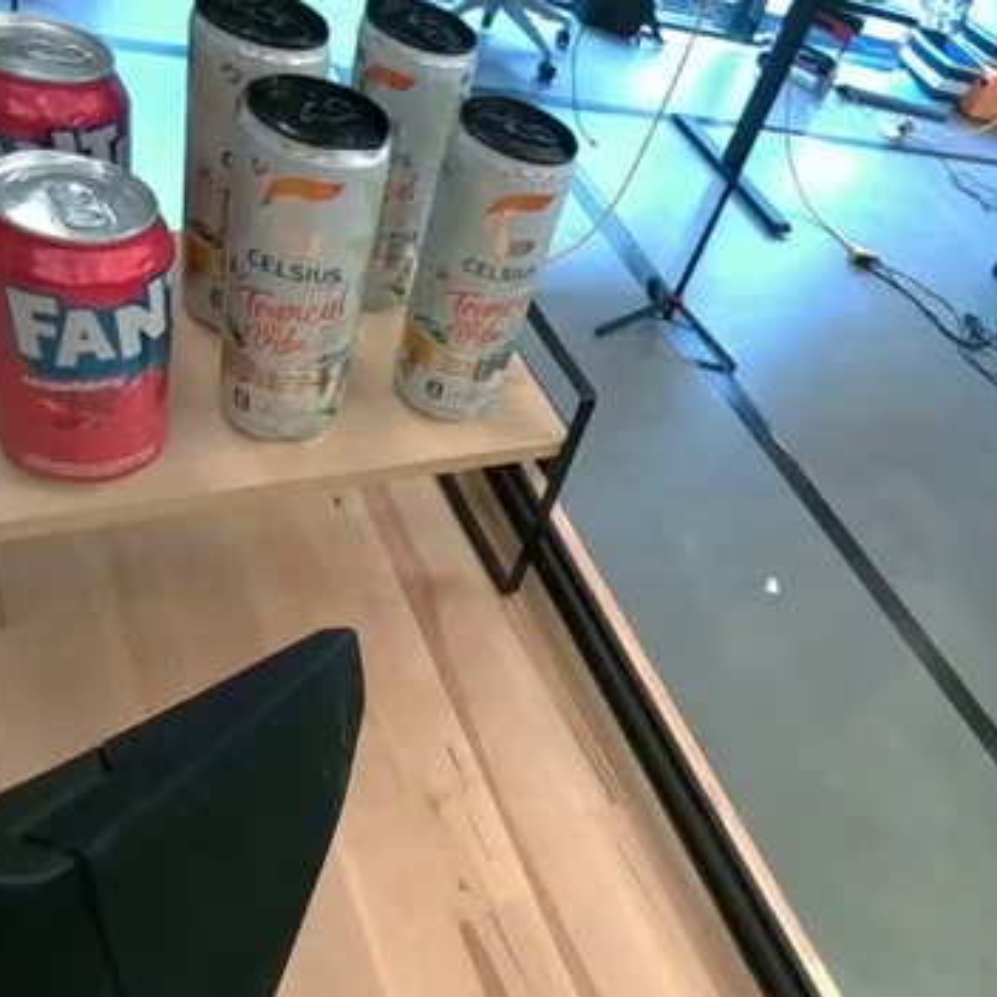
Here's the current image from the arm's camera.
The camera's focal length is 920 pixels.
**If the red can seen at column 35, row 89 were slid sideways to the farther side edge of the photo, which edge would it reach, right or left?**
Right.

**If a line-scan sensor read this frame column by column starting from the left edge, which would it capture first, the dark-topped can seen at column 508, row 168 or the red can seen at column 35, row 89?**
The red can.

